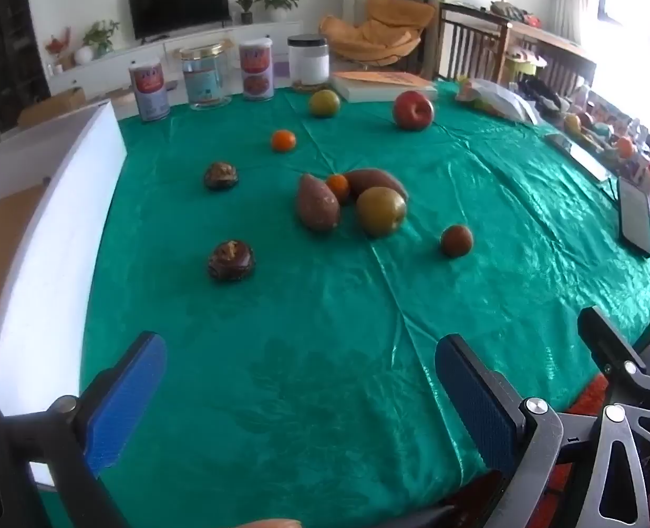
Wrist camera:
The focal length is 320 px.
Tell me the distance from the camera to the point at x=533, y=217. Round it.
0.36 m
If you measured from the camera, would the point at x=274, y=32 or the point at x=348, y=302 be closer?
The point at x=348, y=302
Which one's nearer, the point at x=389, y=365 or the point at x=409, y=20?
The point at x=389, y=365
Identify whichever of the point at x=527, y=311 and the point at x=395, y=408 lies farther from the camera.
The point at x=527, y=311
